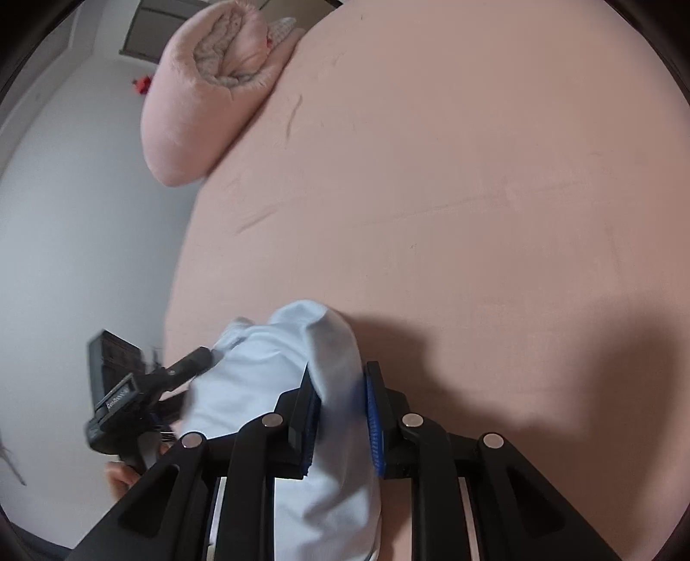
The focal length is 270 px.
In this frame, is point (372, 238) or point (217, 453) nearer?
point (217, 453)

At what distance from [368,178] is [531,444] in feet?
0.660

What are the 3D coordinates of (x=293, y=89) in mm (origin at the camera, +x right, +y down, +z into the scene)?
(-110, -419, 432)

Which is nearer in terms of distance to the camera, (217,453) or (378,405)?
(217,453)

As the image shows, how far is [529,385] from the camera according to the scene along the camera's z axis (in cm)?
9.1

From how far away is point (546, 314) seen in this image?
0.092 meters

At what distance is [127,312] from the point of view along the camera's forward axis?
3.530 ft

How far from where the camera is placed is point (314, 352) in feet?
0.352

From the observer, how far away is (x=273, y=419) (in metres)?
0.081

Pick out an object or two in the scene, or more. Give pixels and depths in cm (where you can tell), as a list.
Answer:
- white wall (64, 237)
- pale blue garment (276, 380)
- rolled pink quilt (207, 90): 47.8 cm
- pink bed sheet (474, 194): 12.9 cm

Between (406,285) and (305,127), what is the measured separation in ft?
0.933

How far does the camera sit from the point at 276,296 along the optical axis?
9.85 inches

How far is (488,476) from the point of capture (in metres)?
0.054

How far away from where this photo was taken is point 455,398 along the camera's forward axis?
0.114 metres

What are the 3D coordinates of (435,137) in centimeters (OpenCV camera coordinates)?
(6.1, -10.7, 15.5)

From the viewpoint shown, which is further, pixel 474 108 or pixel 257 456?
pixel 474 108

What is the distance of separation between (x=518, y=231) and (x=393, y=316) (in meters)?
0.083

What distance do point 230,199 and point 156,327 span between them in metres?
1.156
